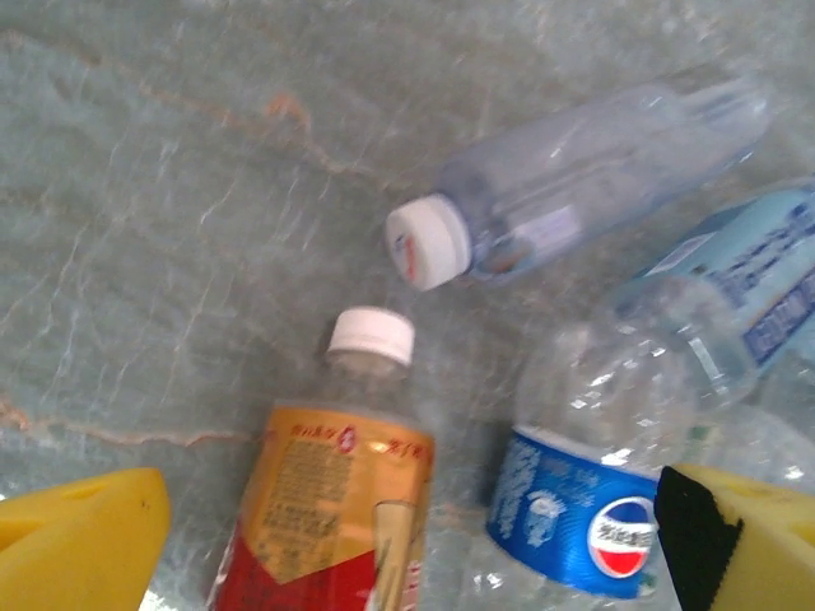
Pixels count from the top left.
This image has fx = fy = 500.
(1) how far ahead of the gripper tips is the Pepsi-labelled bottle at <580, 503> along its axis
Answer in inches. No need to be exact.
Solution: 2 in
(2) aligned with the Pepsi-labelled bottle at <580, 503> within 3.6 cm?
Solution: No
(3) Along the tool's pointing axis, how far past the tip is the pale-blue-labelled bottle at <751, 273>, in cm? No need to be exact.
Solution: 11 cm
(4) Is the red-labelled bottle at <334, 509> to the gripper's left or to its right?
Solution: Left
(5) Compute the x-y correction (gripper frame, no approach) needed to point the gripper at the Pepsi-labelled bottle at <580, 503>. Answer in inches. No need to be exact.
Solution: 2 in right; 2 in down
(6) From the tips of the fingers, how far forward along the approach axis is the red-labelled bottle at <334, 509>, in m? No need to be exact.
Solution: 0.03 m
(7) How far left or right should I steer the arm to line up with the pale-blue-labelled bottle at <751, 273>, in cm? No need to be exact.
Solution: 14 cm right
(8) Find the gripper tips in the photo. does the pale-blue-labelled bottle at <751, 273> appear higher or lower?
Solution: Higher
